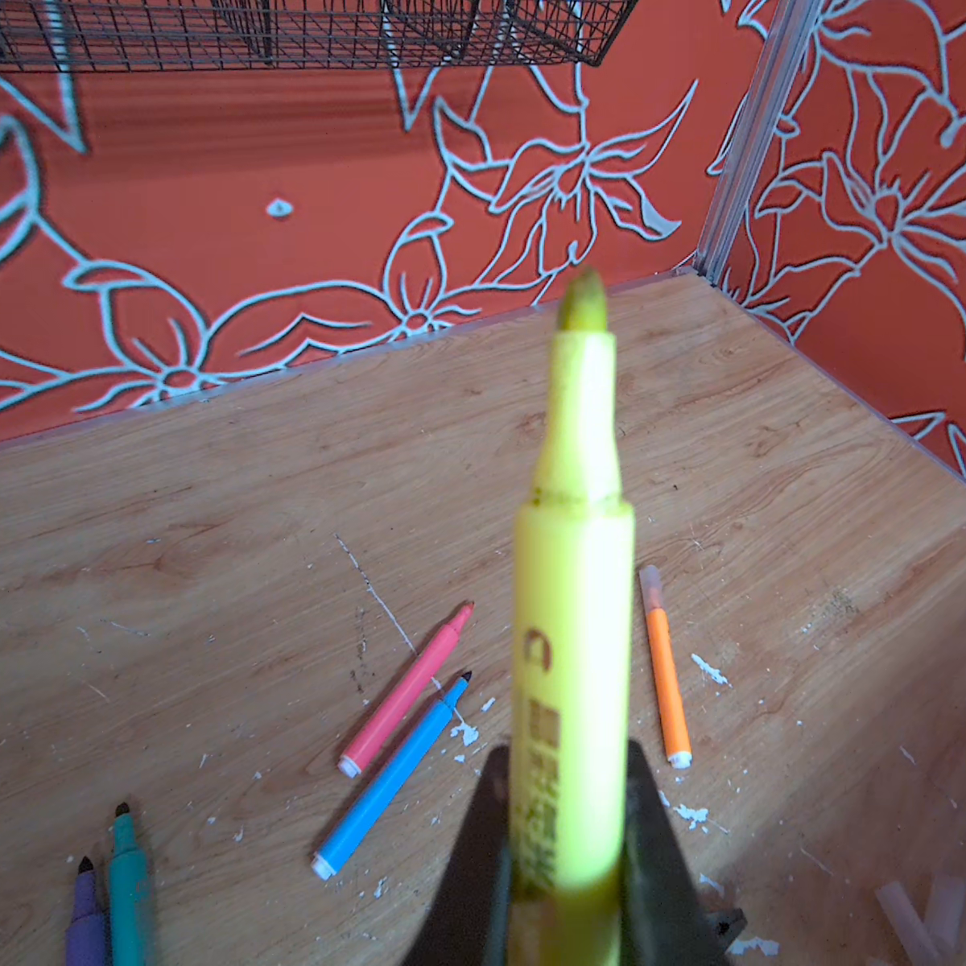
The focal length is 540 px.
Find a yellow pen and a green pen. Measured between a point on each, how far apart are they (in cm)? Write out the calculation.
Yellow pen: at (575, 528), depth ≈ 6.2 cm
Green pen: at (130, 890), depth ≈ 26.2 cm
Difference across the image ≈ 27.9 cm
Depth difference = 26.2 - 6.2 = 20.0 cm
Total distance = √(difference across the image² + depth difference²) = √(27.9² + 20.0²) = 34.3 cm
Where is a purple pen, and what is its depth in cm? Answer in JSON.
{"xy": [86, 934], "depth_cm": 25.0}
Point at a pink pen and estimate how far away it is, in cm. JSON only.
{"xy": [381, 726], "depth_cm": 32.5}
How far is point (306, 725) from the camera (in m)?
0.33
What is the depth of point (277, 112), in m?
0.42
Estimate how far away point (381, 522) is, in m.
0.43
